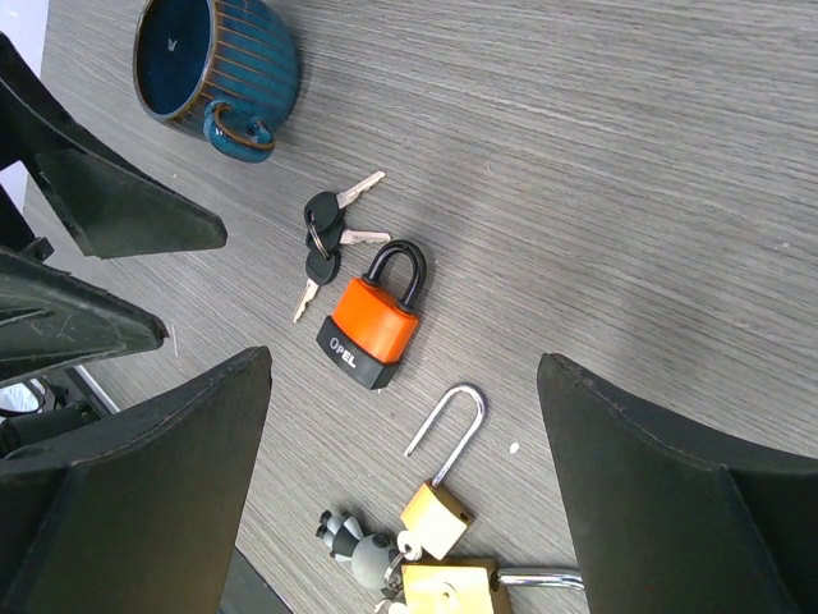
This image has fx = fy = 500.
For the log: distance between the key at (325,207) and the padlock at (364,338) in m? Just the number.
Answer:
0.079
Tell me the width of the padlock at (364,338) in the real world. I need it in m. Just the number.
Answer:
0.041
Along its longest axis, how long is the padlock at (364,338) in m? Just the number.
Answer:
0.071
